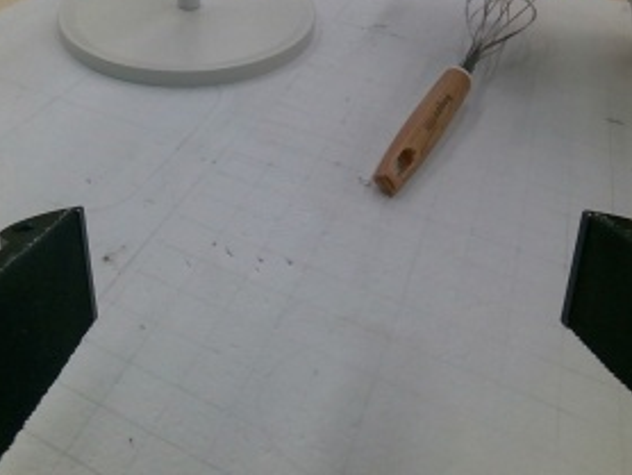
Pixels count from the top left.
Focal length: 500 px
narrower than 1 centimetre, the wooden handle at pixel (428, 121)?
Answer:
Nope.
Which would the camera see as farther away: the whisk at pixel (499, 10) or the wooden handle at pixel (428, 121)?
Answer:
The whisk.
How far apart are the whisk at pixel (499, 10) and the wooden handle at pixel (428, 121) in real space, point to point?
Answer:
26.2 centimetres.
